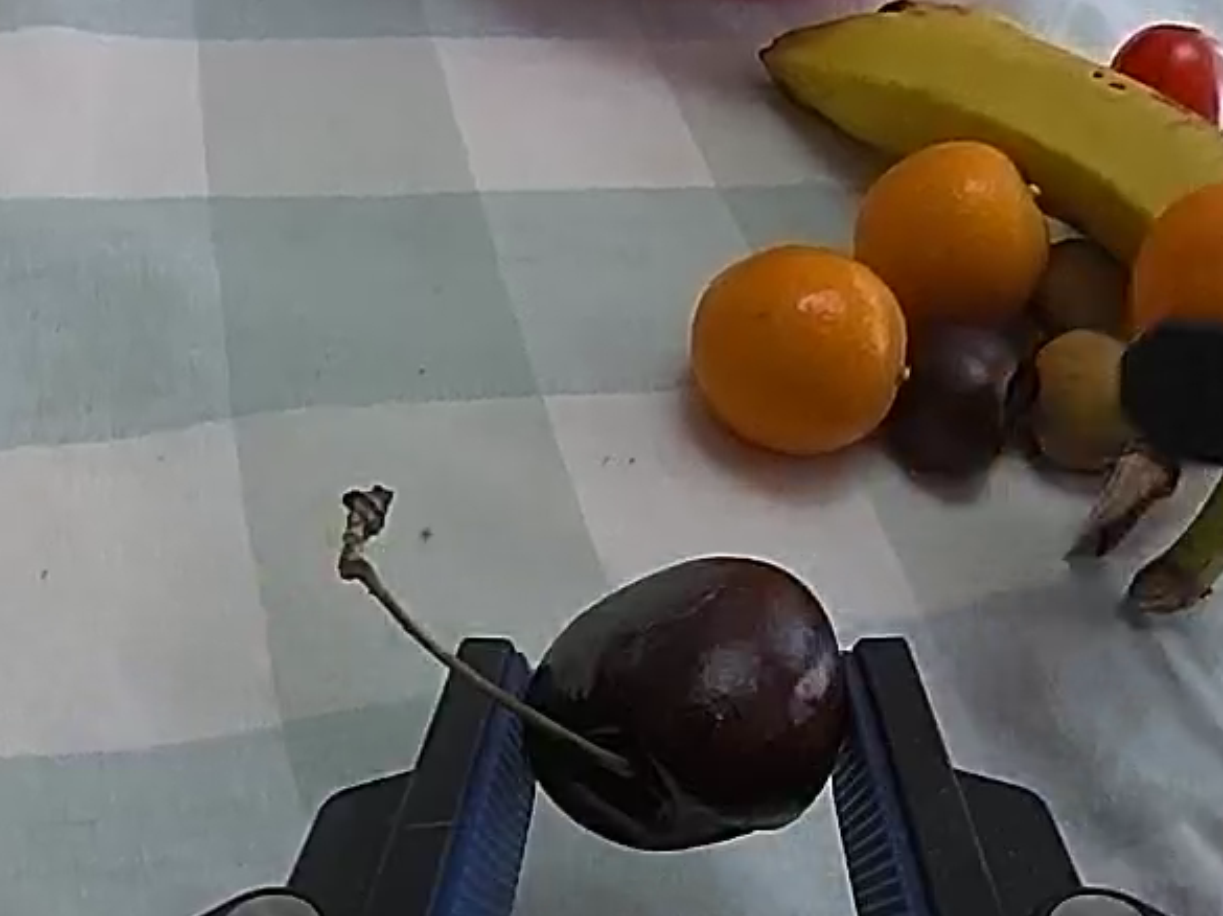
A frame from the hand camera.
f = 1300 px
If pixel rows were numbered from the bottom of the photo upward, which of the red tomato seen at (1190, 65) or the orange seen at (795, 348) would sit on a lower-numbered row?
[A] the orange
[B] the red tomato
A
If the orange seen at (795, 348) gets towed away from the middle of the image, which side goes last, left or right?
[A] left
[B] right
A
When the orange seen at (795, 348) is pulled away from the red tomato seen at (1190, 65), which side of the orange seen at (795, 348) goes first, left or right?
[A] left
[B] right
A
